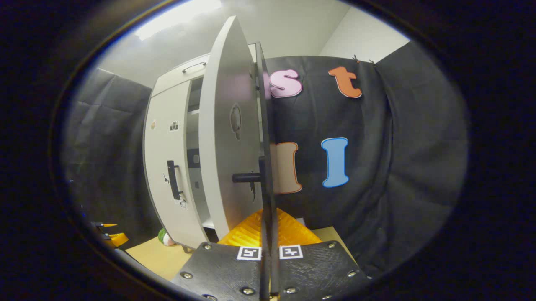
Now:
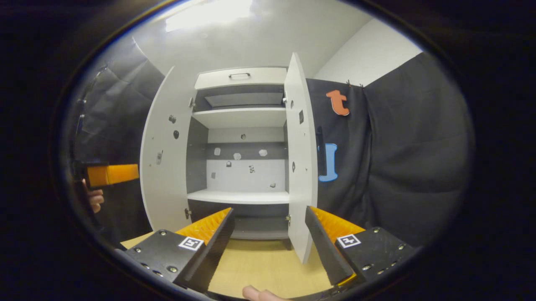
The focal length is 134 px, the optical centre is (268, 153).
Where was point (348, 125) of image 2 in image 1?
[361, 110]
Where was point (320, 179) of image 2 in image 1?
[322, 185]
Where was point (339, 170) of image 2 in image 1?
[351, 171]
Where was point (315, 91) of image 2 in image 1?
[312, 70]
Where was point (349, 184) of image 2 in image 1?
[362, 188]
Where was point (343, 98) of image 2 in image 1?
[352, 76]
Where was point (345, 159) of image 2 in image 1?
[359, 156]
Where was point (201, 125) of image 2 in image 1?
hidden
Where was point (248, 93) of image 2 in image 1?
hidden
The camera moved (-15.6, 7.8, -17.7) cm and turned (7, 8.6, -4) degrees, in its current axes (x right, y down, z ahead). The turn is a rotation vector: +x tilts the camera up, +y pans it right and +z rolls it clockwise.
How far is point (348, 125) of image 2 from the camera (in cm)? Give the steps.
In image 1: (361, 110)
Lens distortion: too large to triangulate
Depth ≈ 84.2 cm
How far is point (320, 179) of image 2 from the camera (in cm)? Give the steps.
In image 1: (322, 185)
Lens distortion: too large to triangulate
Depth ≈ 80.0 cm
